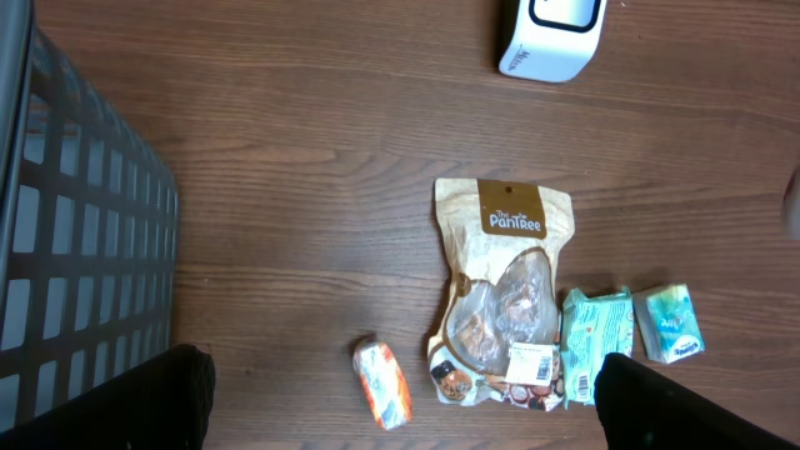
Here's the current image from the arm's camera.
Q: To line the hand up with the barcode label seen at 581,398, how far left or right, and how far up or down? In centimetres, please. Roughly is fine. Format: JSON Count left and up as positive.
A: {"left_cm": -18, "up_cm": -27}
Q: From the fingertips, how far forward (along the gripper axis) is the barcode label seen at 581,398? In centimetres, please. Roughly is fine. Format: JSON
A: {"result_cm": 22}
